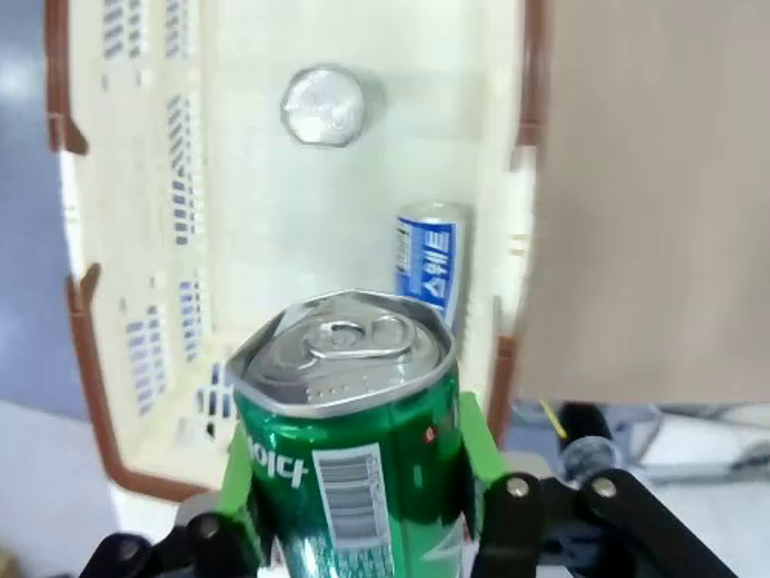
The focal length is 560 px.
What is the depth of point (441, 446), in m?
0.114
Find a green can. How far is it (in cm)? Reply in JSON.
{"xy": [347, 383], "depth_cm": 10.9}
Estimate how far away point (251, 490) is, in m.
0.117
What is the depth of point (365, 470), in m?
0.108
